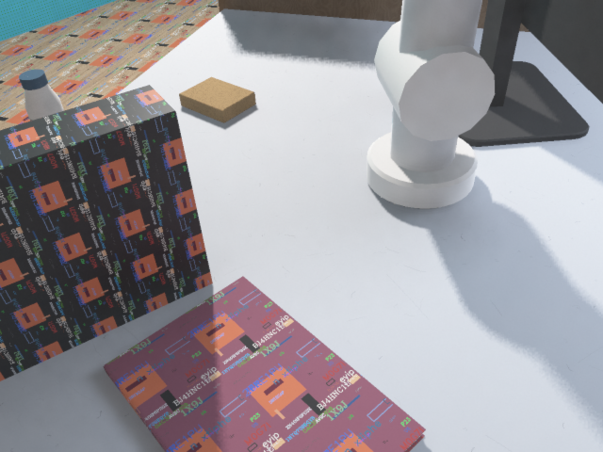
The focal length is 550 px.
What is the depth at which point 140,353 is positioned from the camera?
18.92 inches

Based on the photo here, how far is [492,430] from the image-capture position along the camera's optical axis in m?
0.426

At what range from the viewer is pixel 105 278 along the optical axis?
1.566ft

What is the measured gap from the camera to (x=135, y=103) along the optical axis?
441 millimetres

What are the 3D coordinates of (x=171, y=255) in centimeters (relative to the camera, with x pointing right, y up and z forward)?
(-11.9, -2.7, 50.5)

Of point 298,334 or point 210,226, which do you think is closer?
point 298,334

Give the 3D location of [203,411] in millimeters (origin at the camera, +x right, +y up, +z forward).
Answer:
(-77, -147, 435)

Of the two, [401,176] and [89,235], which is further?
[401,176]

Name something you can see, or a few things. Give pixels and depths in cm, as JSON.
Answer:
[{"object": "monitor", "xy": [579, 43], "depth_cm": 57.4}, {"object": "box", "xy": [218, 99], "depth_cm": 81.0}, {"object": "book", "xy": [253, 384], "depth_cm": 45.2}]

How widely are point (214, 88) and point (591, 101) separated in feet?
1.777

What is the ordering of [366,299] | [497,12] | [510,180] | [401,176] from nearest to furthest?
[366,299]
[401,176]
[510,180]
[497,12]

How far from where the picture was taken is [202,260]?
529 mm

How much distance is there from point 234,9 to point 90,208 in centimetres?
84.2

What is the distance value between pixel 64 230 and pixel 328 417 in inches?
9.93

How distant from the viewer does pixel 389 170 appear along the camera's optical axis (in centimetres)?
62.9

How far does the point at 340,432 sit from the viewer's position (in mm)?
418

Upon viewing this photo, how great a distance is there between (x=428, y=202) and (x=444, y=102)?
0.118 m

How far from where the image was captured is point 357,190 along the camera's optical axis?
26.03 inches
